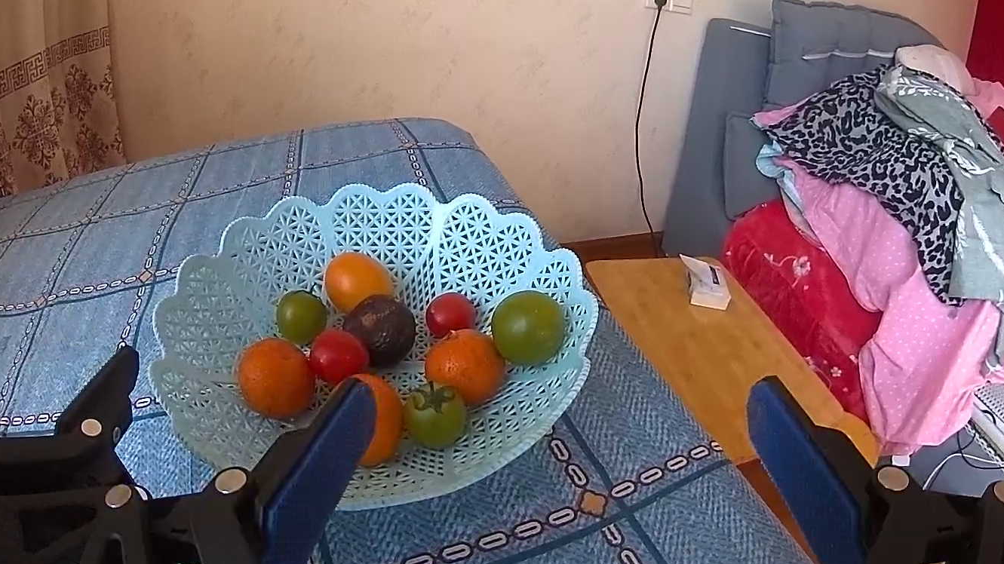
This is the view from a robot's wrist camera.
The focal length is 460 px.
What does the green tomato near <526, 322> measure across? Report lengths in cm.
3.3 centimeters
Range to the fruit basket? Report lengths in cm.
28.4 centimeters
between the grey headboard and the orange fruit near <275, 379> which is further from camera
the grey headboard
